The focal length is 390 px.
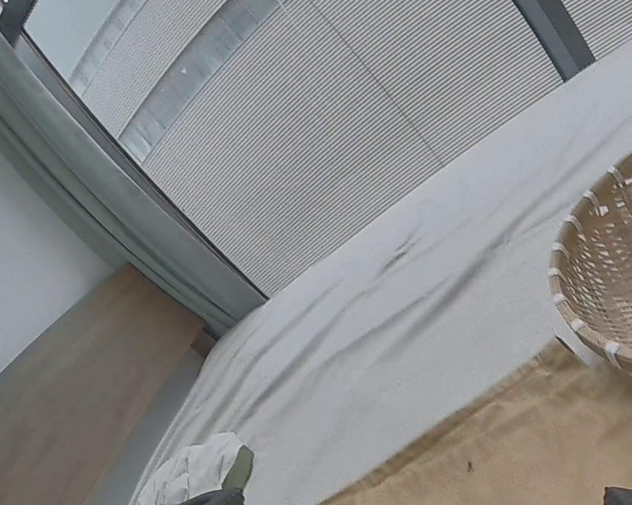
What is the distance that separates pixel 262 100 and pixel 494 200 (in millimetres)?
937

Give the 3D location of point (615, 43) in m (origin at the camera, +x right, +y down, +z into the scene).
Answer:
(0.822, -0.653, 0.849)

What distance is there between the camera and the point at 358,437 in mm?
404

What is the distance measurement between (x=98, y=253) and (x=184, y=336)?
481 mm

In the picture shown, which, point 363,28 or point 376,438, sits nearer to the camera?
point 376,438

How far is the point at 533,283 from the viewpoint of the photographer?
0.36m

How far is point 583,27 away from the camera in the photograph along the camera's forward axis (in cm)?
86.5

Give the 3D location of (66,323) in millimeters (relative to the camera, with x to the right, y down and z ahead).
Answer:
(-807, 199, 1177)

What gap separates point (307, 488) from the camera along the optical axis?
404 mm

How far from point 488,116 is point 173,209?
3.787ft

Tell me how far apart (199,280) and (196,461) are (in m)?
0.92

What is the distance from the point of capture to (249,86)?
1.29 m

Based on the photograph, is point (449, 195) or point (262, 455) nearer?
point (262, 455)

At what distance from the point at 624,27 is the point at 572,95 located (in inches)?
16.52

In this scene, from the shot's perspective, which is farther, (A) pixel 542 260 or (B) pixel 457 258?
(B) pixel 457 258

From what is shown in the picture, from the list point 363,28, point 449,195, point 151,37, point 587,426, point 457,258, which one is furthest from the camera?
point 151,37

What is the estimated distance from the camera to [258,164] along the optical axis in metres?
1.38

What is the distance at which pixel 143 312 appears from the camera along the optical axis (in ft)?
4.62

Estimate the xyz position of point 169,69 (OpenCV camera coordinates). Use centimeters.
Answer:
(-53.6, -64.0, 134.1)

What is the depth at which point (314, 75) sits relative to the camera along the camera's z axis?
4.026 ft

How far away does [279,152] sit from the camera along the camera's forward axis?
52.85 inches

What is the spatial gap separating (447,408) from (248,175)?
120.3cm

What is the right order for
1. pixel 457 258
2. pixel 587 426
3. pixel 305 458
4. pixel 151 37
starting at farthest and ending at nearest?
pixel 151 37
pixel 457 258
pixel 305 458
pixel 587 426
